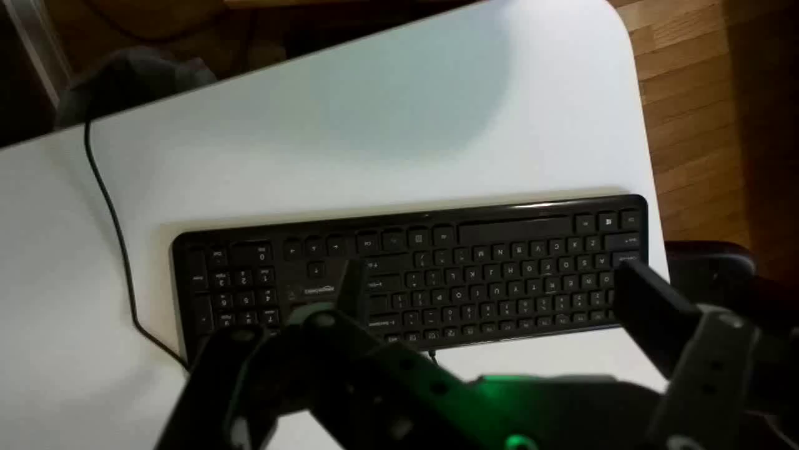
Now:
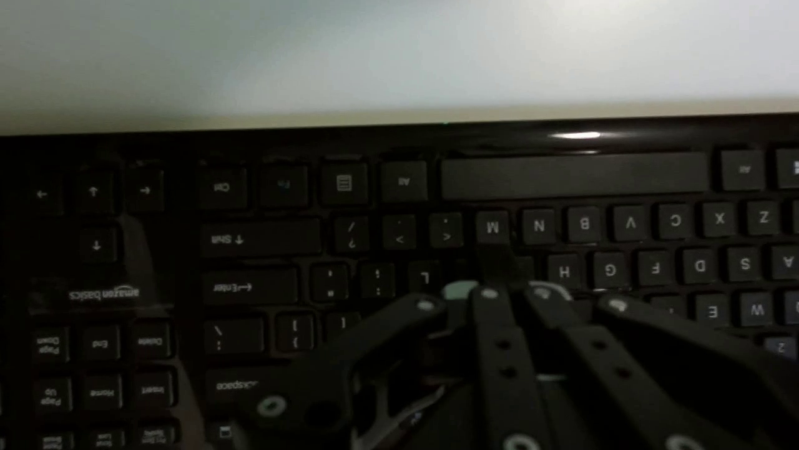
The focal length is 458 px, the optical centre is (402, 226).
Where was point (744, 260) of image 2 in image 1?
[584, 261]
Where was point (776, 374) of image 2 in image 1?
on the gripper
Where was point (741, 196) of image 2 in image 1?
[584, 234]
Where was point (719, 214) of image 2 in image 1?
[574, 242]
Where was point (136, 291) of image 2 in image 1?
[332, 288]
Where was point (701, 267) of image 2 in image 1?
[566, 265]
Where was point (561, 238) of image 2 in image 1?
[509, 256]
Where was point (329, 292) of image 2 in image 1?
[414, 284]
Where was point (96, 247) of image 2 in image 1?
[316, 271]
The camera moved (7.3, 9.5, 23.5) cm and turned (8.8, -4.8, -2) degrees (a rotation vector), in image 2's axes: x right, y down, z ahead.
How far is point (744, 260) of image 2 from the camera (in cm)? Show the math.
In image 1: (584, 261)
Lens distortion: small
Corrected for the turn = (584, 261) rotated by (-8.8, 4.8, 2) degrees = (633, 344)
Parallax in x = 633 - 744 = -111 px
Pixels from centre = 633 - 402 = 231 px
Depth = (focal length · move right - pixels from centre · move ahead) / parallax = (458 · 7.3 - 231 · 23.5) / (-111) = (3343.4 - 5428.5) / (-111) = -2085.1 / (-111) = 18.8 cm
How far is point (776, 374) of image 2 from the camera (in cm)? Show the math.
In image 1: it moves with the camera, so can't triangulate
Depth by eye ≈ 9.4 cm
